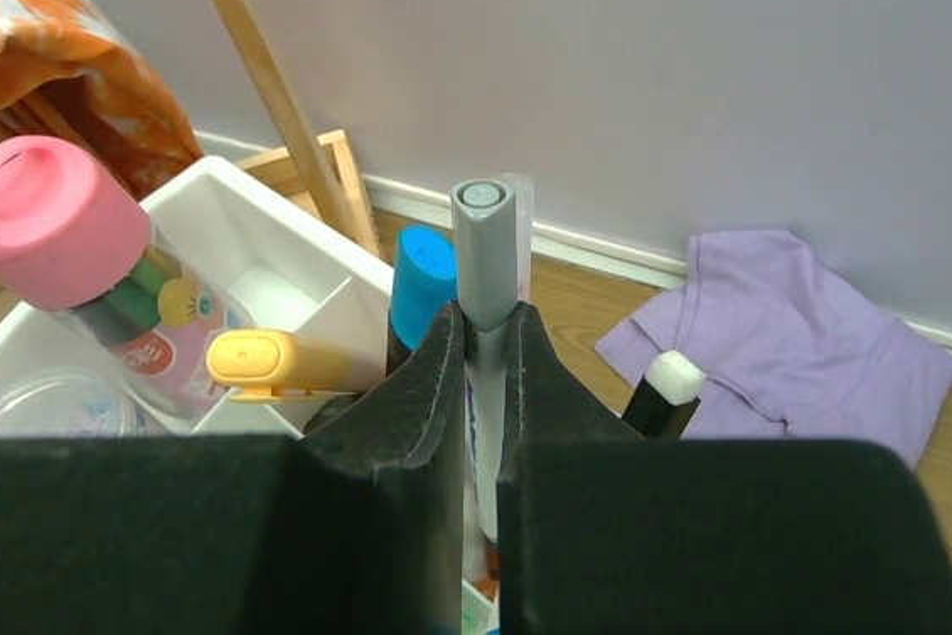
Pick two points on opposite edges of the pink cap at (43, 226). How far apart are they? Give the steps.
Real size ≈ 4.2 cm
Edges: (1, 281), (95, 160)
Apparent size = √((95 - 1)² + (281 - 160)²) = 153 px
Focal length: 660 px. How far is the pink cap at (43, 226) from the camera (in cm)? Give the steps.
Distance from the camera = focal length × real size / apparent size = 660 × 4.2 / 153 = 18.1 cm
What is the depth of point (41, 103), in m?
0.309
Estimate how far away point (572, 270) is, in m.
0.562
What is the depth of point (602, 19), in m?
0.423
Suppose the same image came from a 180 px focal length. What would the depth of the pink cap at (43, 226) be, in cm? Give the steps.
Distance from the camera = focal length × real size / apparent size = 180 × 4.2 / 153 = 4.9 cm
